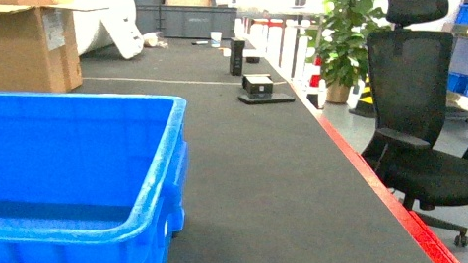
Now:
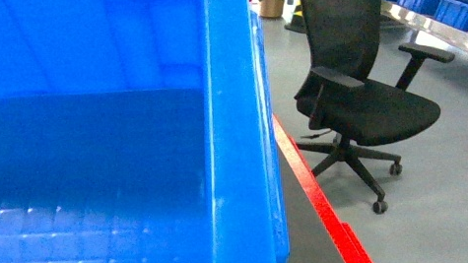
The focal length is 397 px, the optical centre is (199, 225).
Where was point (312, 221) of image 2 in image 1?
[379, 208]
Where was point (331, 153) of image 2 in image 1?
hidden
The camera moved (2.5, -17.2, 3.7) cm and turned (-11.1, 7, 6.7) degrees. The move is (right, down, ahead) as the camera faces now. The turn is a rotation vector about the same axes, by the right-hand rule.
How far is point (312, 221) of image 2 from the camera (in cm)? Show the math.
In image 1: (379, 208)
Lens distortion: small
Corrected for the turn = (379, 208) rotated by (11.1, -7, -6.7) degrees = (320, 114)
Shift in y = 114 - 221 = -107 px
Pixels from centre = 114 - 225 = -111 px
Depth = (focal length * move down - pixels from centre * move ahead) / shift = (397 * (-17.2) - (-111) * 3.7) / (-107) = (-6828.4 - (-410.7)) / (-107) = -6417.7 / (-107) = 60.0 cm
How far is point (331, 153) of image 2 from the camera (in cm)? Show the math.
In image 1: hidden, so can't triangulate
Depth: about 207.1 cm
